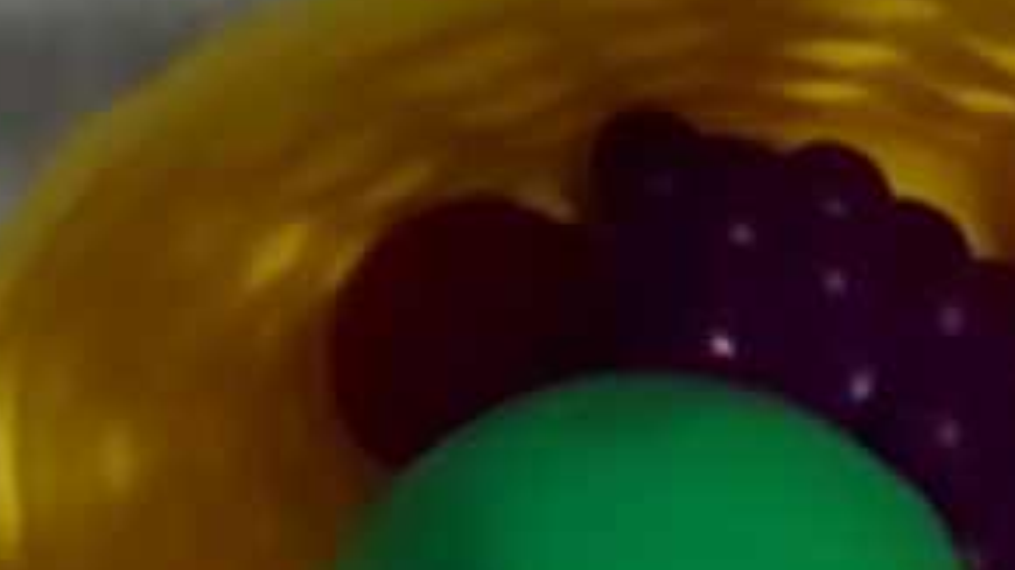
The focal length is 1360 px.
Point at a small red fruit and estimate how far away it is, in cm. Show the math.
Position in the image: (435, 312)
Edge pixels: (334, 382), (581, 236)
Apparent size = sqrt((581 - 334)^2 + (382 - 236)^2) = 287 px
Real size ≈ 4.9 cm
Distance from the camera = focal length * real size / apparent size = 1360 * 4.9 / 287 = 23.2 cm
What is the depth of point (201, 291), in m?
0.203
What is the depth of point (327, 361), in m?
0.227
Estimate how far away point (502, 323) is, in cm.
22.0
